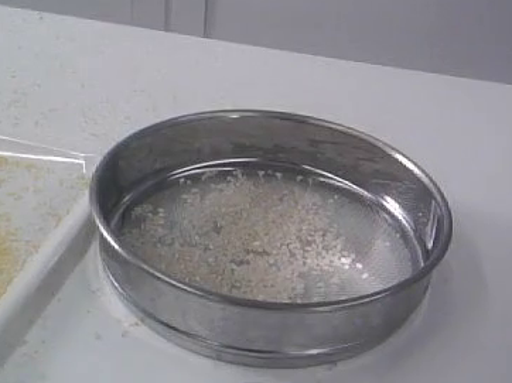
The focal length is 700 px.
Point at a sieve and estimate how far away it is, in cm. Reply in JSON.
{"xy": [272, 239], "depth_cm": 43.8}
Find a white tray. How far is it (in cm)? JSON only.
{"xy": [48, 229], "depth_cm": 42.6}
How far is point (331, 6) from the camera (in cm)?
97.6
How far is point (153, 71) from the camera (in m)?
0.642
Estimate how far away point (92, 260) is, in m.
0.408
